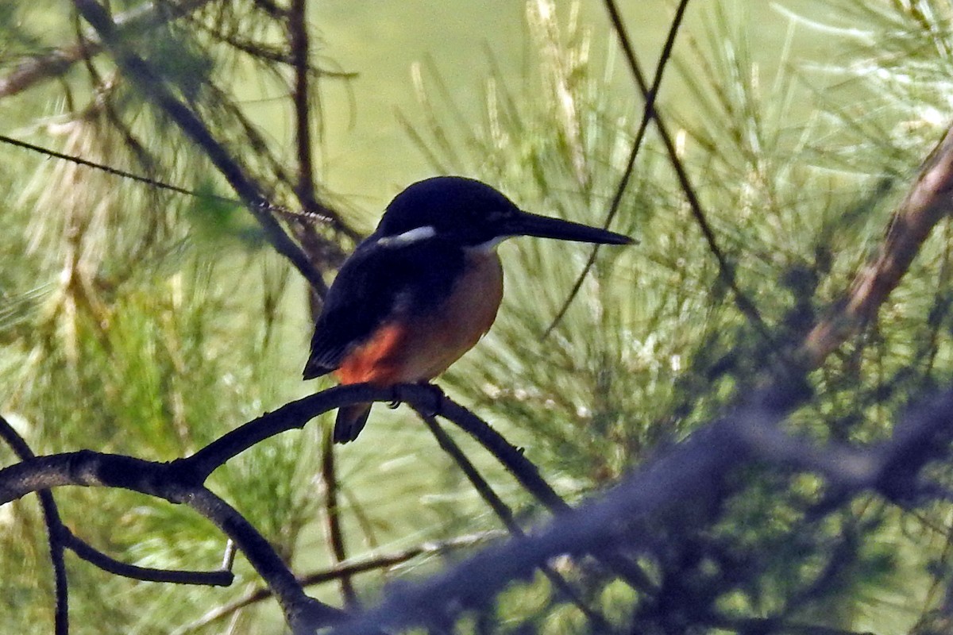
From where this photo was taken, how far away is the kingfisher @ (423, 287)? I'd estimate 58.6cm.
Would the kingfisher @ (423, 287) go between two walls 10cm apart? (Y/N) Y
